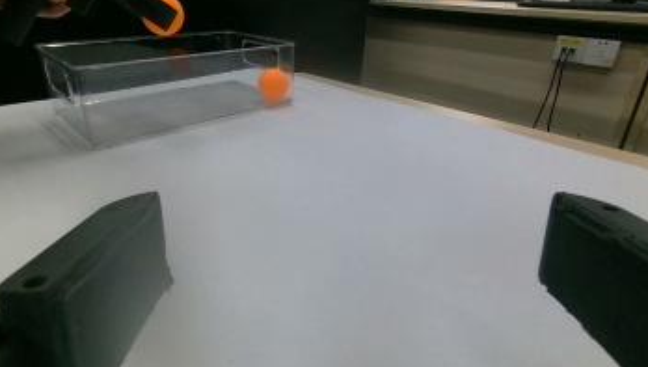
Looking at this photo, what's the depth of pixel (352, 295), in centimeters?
Roughly 21.4 centimeters.
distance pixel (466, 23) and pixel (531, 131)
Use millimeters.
Straight line: 1174 millimeters.
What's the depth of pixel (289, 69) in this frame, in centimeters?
Somewhere near 50.4 centimeters.
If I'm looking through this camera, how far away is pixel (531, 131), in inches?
That's 20.4 inches.
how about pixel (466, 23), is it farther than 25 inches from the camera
Yes.
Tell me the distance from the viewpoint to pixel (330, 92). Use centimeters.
Estimated at 58.8 centimeters.
